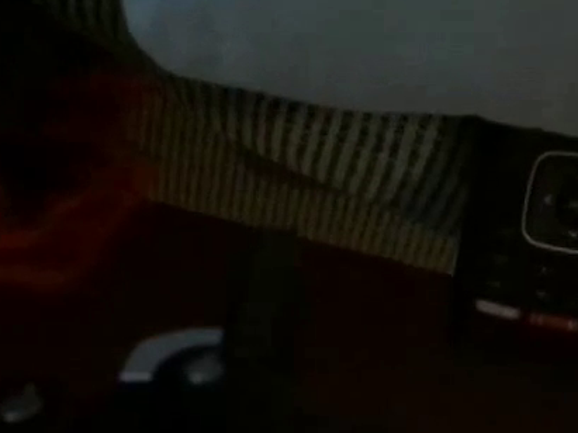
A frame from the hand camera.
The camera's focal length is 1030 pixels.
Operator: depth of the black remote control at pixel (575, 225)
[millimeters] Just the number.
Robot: 249
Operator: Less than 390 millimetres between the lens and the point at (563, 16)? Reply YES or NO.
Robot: YES
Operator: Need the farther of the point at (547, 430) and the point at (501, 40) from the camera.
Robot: point at (547, 430)
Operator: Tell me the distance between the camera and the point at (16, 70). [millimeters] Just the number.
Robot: 296
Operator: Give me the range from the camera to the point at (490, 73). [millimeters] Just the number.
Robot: 178
